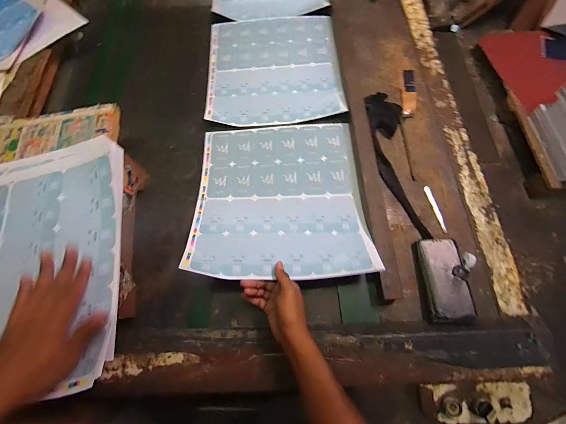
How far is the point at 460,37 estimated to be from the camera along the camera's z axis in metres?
1.881

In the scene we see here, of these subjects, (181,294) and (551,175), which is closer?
(181,294)

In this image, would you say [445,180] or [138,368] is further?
[445,180]

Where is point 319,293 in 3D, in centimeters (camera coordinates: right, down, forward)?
(7.4, 16.5, 53.1)

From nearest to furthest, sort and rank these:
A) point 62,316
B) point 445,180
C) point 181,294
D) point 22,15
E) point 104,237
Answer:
point 62,316 < point 104,237 < point 181,294 < point 445,180 < point 22,15

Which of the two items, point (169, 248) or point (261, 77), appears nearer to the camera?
point (169, 248)

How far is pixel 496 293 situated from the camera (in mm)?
512

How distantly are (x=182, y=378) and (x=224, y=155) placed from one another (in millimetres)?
473

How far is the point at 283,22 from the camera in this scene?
80.8 centimetres

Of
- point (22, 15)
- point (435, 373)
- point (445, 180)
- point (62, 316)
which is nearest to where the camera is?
point (62, 316)

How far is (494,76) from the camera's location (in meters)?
1.687

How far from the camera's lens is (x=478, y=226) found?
566 millimetres

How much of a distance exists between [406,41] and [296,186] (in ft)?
1.831

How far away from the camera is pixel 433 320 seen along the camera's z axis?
0.480 m

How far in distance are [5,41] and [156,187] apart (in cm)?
56.9

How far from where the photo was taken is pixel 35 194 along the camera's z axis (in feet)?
1.471

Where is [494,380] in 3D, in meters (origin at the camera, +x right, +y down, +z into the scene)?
(0.357, 0.286, 0.448)

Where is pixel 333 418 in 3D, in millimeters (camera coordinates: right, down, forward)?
(70, 288, 369)

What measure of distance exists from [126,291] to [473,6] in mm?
2596

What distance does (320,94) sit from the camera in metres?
0.702

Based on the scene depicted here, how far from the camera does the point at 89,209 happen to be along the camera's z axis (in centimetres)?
43.4

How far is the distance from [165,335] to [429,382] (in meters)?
0.477

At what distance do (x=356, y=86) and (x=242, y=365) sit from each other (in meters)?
0.690
